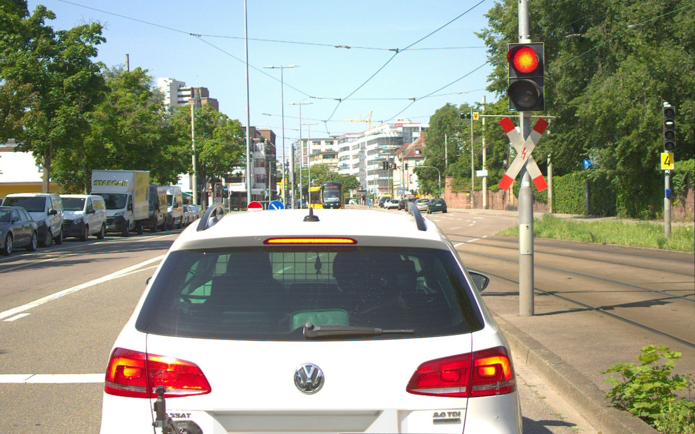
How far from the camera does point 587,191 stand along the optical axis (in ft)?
238

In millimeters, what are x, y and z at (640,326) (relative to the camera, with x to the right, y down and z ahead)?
(3073, 1175, 12926)

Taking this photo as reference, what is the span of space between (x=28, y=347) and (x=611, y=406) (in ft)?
21.8

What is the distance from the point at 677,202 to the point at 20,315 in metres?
41.5

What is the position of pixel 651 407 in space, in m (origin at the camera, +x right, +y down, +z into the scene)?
(1.89, 1.20, 7.66)

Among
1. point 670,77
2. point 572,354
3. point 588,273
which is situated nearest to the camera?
point 572,354

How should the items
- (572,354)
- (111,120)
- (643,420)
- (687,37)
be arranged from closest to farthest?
1. (643,420)
2. (572,354)
3. (687,37)
4. (111,120)

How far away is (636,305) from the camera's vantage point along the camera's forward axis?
15.1 meters

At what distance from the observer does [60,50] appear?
55885 millimetres

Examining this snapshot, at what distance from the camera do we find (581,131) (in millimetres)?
59163

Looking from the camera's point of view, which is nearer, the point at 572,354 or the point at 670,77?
the point at 572,354

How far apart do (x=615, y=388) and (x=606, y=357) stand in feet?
8.34

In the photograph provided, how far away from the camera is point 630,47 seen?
184 feet

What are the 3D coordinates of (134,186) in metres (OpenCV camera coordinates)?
(-9.98, -1.22, 58.80)

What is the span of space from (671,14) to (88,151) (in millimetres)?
30481

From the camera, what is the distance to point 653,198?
187 ft

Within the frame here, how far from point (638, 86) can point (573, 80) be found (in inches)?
252

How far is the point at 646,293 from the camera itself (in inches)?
667

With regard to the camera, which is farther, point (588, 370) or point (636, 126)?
point (636, 126)

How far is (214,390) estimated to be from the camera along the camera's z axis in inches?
186

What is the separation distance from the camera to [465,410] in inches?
183

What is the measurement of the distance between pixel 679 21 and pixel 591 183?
59.8 feet

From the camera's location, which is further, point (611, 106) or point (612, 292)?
point (611, 106)
